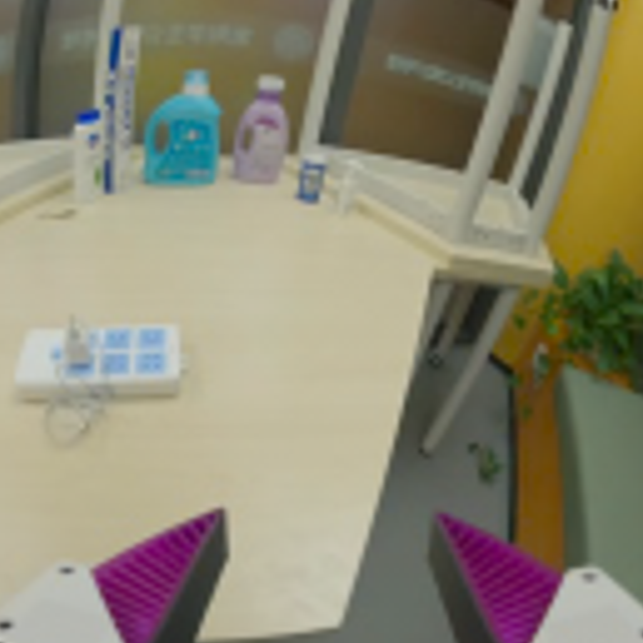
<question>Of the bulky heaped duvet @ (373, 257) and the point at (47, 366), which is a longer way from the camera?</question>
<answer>Can't see any bulky heaped duvet.</answer>
<question>Range to the point at (261, 326)? Give it in cm.</question>
<answer>60.1 cm.</answer>
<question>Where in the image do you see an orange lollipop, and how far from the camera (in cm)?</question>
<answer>No orange lollipop in this image.</answer>
<question>Is the blue bottle @ (181, 142) less than 40 cm away from where the picture was taken? Reply YES or NO.</question>
<answer>NO.</answer>
<question>Where in the image do you see a white power strip, and how far from the camera (in cm)?</question>
<answer>(97, 366), 43.7 cm</answer>
